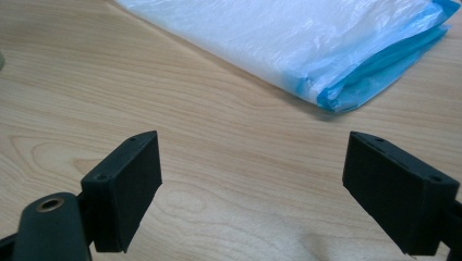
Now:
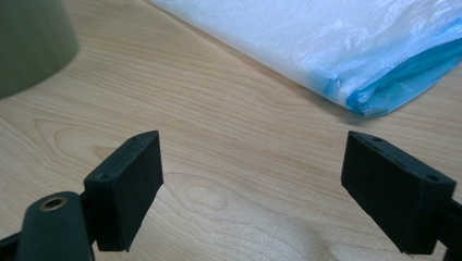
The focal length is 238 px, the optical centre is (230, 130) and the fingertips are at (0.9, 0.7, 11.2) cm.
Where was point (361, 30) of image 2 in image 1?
[329, 29]
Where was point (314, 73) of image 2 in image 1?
[286, 73]
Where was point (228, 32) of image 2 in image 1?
[203, 36]
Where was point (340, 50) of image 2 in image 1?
[310, 49]
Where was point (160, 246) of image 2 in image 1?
[142, 253]
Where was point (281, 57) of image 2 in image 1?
[254, 59]
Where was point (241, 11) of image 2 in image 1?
[216, 14]
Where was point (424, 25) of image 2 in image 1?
[388, 22]
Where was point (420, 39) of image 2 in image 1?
[384, 35]
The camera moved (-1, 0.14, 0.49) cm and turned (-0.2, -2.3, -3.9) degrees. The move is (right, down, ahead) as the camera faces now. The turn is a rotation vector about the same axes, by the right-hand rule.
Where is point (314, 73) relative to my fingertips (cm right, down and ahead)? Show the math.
In image 1: (286, 73)
Lens distortion: small
Without the rotation = (286, 73) rotated by (0.2, 2.3, 3.9) degrees = (300, 76)
Disparity in x = 300 − 314 = -14 px
Pixels from centre = 300 − 230 = 70 px
Depth = (focal length × move right − pixels from centre × move ahead) ÷ disparity = (238 × (-1) − 70 × 0.49) ÷ (-14) = (-238 − 34.3) ÷ (-14) = -272.3 ÷ (-14) = 19.4 cm
Right of the camera = (x − centre x) × depth ÷ focal length = (314 − 230) × 19.4 ÷ 238 = 6.8 cm
Down from the camera = (y − centre y) × depth ÷ focal length = (73 − 130) × 19.4 ÷ 238 = -4.6 cm
Offset = (right, down, depth) − fingertips = (6.8, -4.6, 19.4) − (0.9, 0.7, 11.2) = (5.9, -5.3, 8.2) cm
Between the fingers? no
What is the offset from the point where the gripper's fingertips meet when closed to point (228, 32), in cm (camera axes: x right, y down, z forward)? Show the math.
In image 1: (203, 36)
Lens distortion: small
Without the rotation = (203, 36) rotated by (0.2, 2.3, 3.9) degrees = (219, 34)
Disparity in x = 219 − 228 = -9 px, too small to triangulate
Depth ≈ 26.4 cm
Right of the camera ≈ -0.3 cm
Down from the camera ≈ -11.0 cm
Offset = (right, down, depth) − fingertips = (-0.3, -11.0, 26.4) − (0.9, 0.7, 11.2) = (-1.2, -11.7, 15.2) cm
Between the fingers? no
